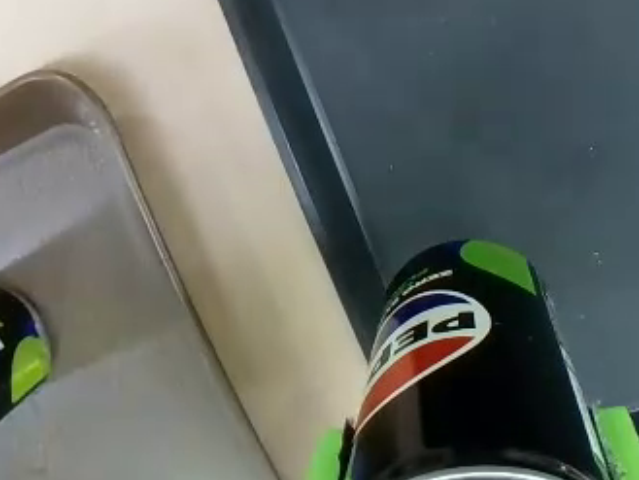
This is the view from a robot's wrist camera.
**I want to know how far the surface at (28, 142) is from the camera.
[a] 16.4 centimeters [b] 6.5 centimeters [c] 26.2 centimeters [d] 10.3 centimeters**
[c]

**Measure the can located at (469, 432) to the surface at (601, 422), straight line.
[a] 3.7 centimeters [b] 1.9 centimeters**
[a]

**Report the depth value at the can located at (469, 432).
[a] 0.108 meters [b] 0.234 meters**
[a]

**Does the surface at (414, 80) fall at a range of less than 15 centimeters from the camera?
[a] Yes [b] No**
[b]

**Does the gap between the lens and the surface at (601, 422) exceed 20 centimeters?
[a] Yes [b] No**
[b]

